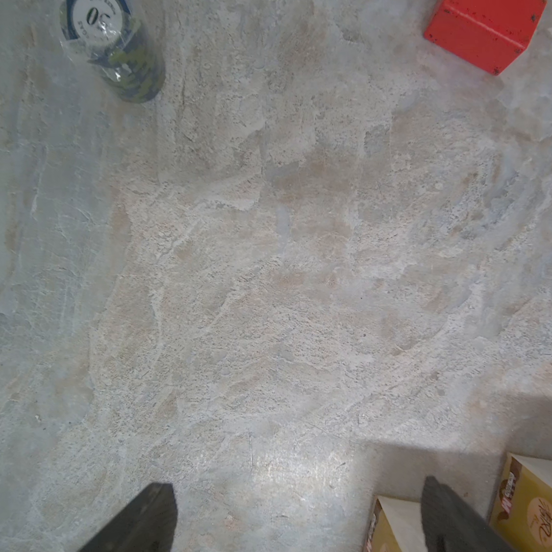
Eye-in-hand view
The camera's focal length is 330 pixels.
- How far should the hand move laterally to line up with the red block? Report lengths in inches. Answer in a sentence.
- To be in line with the red block, the fingertips should slide 4.3 inches right.
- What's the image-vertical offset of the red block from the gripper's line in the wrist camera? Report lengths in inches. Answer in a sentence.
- To bring the jaws onto the red block vertically in the wrist view, the gripper should travel 5.4 inches up.
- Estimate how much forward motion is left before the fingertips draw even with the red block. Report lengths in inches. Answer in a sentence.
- The along-axis distance from the fingertips to the red block works out to 7.2 inches.
